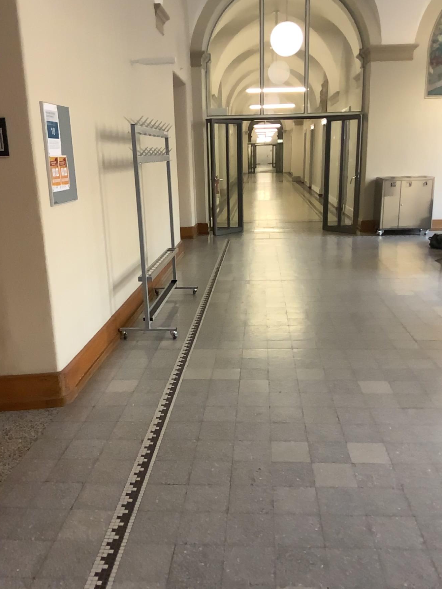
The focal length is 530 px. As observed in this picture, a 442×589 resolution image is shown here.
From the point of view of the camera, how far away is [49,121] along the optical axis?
3168mm

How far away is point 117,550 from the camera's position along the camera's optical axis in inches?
83.8

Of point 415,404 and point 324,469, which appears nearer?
point 324,469

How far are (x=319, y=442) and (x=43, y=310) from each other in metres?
1.79

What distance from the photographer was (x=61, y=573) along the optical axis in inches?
79.5

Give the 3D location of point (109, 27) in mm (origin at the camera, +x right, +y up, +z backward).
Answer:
(-945, 2263, -4542)

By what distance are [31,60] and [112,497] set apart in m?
2.34

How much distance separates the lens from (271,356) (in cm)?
409

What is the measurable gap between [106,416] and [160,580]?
4.46 feet

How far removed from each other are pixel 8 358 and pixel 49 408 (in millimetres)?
402

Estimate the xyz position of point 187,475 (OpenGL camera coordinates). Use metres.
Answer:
(-0.16, -0.89, -2.63)

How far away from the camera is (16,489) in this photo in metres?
2.53

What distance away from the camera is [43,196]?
3.14m

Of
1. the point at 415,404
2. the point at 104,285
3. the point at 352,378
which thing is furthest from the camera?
the point at 104,285

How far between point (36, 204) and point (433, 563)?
2653mm

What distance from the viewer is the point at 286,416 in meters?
3.17

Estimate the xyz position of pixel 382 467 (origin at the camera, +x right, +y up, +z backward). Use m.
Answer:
(0.79, -0.85, -2.62)

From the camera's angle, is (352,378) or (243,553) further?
(352,378)

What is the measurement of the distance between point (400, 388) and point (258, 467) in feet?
4.22

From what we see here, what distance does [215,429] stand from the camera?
3057 millimetres

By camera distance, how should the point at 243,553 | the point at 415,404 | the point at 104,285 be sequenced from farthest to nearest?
the point at 104,285
the point at 415,404
the point at 243,553

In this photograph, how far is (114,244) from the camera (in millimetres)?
4816

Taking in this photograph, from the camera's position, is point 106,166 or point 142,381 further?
point 106,166
